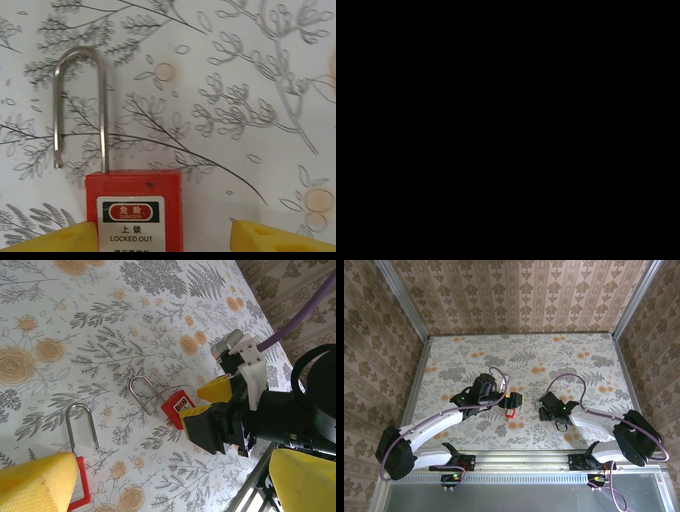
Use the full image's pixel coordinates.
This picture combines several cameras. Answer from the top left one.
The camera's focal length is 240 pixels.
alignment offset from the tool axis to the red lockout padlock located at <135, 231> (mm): 11 to the left / 0 up
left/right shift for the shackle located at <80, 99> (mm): 40 to the left
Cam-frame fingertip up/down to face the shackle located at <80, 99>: up
